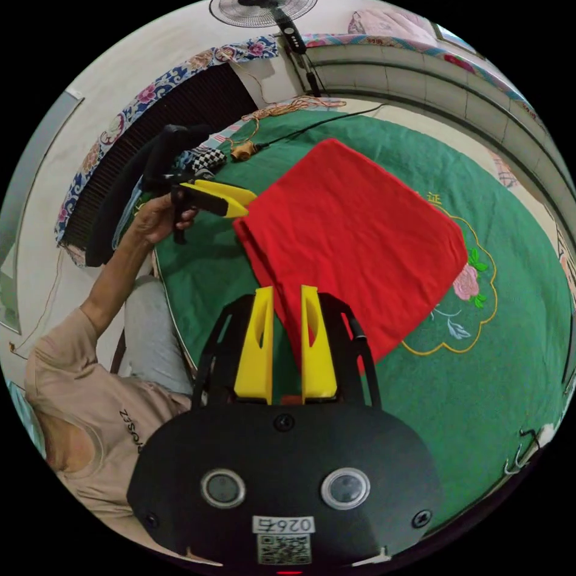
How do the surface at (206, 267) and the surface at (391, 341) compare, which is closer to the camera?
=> surface at (391, 341)
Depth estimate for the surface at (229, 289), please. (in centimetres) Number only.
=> 32.7
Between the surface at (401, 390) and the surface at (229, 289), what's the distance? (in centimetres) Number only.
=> 34.5
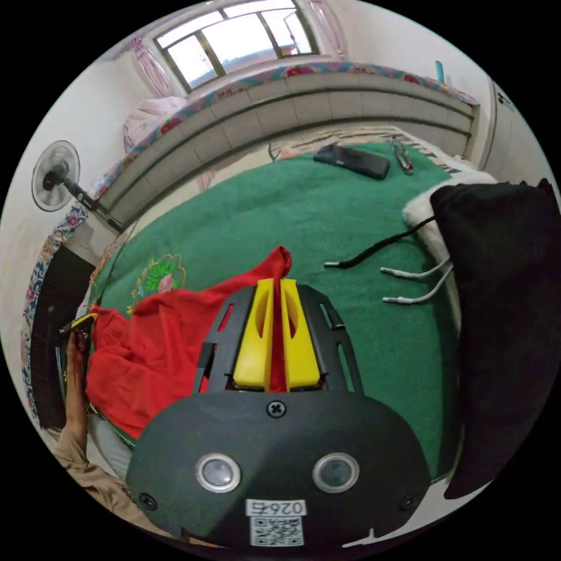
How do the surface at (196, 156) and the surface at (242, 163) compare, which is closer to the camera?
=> surface at (242, 163)
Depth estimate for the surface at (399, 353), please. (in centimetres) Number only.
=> 18.0
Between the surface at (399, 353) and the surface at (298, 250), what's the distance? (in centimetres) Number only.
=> 23.2
